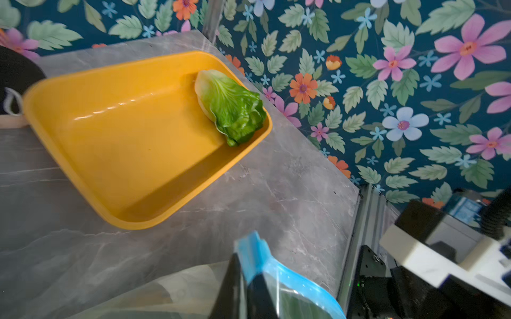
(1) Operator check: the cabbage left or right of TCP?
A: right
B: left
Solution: B
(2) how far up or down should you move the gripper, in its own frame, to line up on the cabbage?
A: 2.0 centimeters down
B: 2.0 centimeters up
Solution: B
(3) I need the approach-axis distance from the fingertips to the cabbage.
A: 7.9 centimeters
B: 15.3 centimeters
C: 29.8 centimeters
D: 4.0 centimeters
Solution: C
